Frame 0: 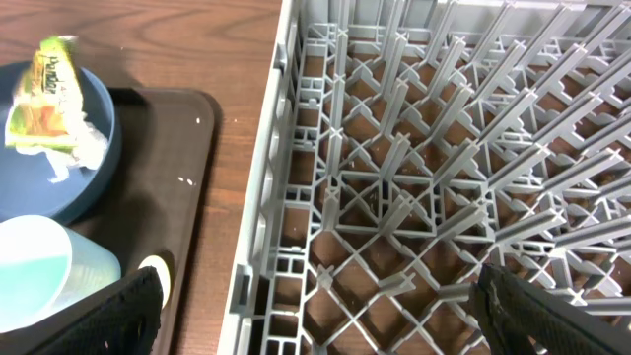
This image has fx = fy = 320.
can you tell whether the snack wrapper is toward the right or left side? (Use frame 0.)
Left

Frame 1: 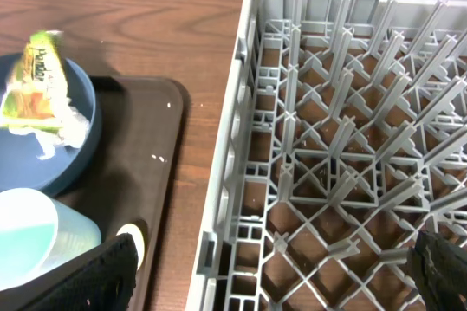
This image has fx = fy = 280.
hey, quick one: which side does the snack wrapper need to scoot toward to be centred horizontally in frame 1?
Right

